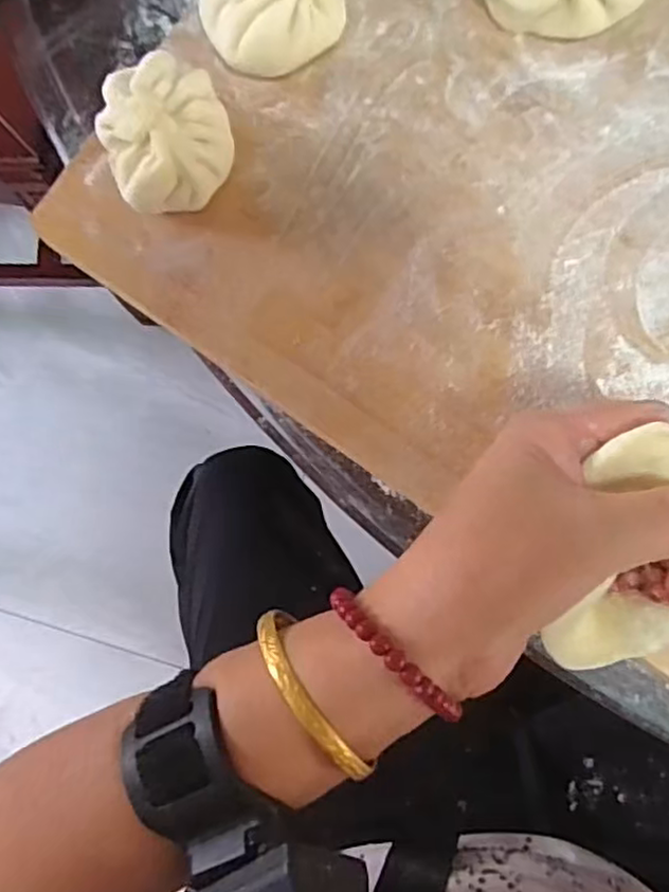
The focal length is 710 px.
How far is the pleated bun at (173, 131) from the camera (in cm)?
28.3
